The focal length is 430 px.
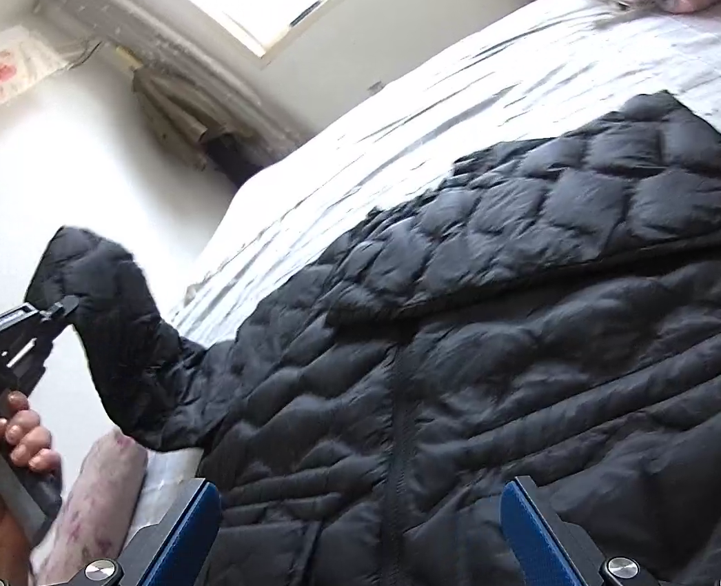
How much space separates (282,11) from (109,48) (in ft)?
3.570

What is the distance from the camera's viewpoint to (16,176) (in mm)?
1415

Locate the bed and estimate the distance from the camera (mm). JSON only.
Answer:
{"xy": [429, 92], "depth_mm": 978}

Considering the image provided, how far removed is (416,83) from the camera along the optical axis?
3.732 feet

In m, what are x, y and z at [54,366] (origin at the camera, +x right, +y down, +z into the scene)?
(-1.152, 0.222, 1.284)

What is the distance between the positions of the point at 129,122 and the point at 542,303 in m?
2.545

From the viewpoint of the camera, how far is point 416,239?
419 mm

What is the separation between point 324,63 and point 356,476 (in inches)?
97.31

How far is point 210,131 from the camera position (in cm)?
209.3

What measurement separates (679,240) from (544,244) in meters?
0.100

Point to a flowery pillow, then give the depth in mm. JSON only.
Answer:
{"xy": [91, 506], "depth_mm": 511}

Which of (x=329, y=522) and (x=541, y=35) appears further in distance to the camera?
(x=541, y=35)

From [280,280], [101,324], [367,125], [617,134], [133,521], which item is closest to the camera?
[617,134]

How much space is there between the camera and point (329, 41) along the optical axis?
2.160m

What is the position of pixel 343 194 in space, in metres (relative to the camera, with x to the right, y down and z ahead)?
(-0.033, -0.199, 0.843)

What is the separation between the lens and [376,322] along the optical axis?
1.287 feet

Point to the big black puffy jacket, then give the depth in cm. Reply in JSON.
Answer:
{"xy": [499, 380], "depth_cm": 25.7}

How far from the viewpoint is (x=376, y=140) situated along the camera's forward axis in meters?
0.963

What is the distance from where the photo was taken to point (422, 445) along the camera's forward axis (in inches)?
10.44

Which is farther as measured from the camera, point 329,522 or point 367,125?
point 367,125
